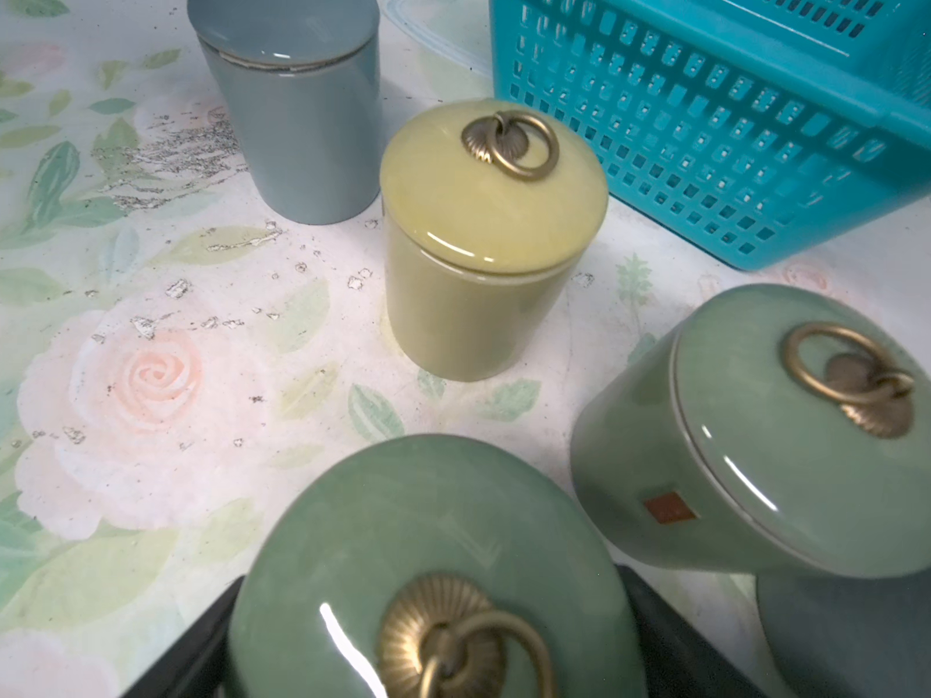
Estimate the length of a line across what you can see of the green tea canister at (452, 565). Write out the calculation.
Physical size ≈ 6.9 cm
Endpoints: (253, 565), (613, 565)
Size in pixels = 613 − 253 = 360 px
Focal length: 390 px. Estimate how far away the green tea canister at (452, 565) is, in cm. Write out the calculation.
Depth = focal length × physical size ÷ size in pixels = 390 × 6.9 ÷ 360 = 7.5 cm
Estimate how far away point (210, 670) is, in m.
0.073
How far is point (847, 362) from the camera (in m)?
0.103
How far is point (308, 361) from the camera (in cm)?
19.6
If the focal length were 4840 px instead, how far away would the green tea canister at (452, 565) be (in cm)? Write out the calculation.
Depth = focal length × physical size ÷ size in pixels = 4840 × 6.9 ÷ 360 = 92.8 cm
